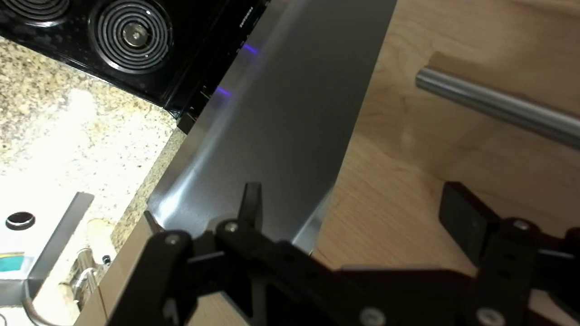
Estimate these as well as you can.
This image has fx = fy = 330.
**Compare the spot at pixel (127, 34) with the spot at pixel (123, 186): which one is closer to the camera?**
spot at pixel (127, 34)

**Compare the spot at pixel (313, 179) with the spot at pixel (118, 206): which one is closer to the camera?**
spot at pixel (313, 179)

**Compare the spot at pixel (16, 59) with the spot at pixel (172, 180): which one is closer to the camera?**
spot at pixel (172, 180)

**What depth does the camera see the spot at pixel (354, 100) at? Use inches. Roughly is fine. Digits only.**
14

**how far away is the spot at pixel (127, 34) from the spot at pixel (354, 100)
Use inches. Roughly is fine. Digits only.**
33

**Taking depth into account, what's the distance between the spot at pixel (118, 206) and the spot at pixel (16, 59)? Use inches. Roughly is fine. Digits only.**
23

